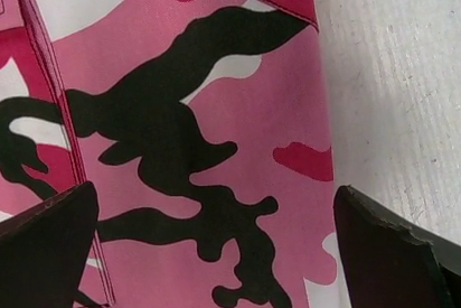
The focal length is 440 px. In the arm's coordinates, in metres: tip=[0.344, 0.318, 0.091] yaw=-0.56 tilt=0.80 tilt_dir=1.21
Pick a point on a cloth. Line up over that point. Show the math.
Cloth: pixel (104, 28)
Spot straight below the gripper: (240, 173)
Error right in the picture ≈ -0.065 m
Error up in the picture ≈ 0.066 m
Picture right, in the arm's axes = (cos(yaw), sin(yaw)) = (cos(-0.56), sin(-0.56)) = (0.847, -0.531)
Picture up, in the arm's axes = (-sin(yaw), cos(yaw)) = (0.531, 0.847)
Move = error right × picture right + error up × picture up = -0.065 × (0.847, -0.531) + 0.066 × (0.531, 0.847) = (-0.020, 0.090) m
Target = tip + move = (0.344, 0.318) + (-0.020, 0.090) = (0.324, 0.408) m
Distance to move = √((-0.020)² + 0.090²) = 0.092 m
Lined up already (within 0.02 m)? 0.092 ≥ 0.02, so no
